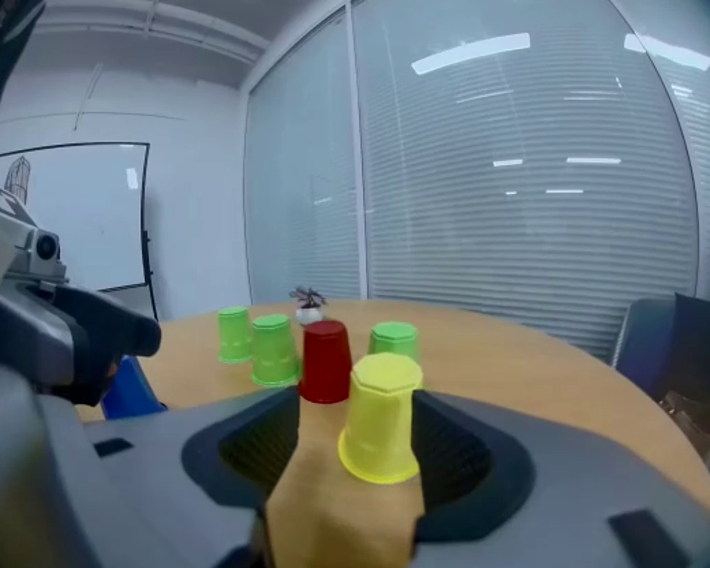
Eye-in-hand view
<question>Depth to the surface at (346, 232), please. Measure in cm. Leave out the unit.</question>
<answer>83.1</answer>
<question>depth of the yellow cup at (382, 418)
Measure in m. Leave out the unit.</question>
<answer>0.116</answer>
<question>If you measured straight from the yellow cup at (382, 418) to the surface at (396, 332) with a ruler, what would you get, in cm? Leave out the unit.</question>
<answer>10.4</answer>
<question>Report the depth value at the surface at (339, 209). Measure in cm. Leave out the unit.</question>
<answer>83.7</answer>
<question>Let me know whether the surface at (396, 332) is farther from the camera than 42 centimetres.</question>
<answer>no</answer>
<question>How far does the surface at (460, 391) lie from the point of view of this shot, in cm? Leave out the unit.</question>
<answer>21.3</answer>
